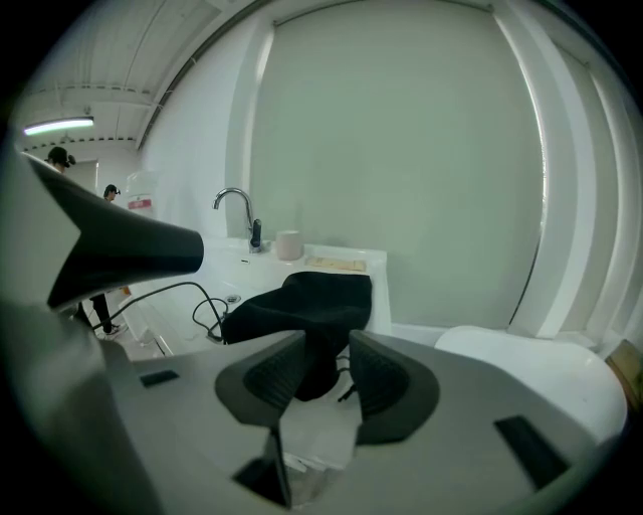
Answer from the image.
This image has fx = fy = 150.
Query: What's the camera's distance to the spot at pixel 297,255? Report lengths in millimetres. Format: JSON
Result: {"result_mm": 528}
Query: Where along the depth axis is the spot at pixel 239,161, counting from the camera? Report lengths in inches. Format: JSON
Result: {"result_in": 27.6}
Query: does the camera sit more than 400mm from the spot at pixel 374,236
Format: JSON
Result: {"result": true}
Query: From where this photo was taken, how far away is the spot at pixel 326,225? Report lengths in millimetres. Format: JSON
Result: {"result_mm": 686}
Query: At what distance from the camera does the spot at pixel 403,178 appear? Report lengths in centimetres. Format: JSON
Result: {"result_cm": 52.8}
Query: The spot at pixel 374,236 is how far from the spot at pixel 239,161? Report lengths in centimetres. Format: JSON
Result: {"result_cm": 81.8}
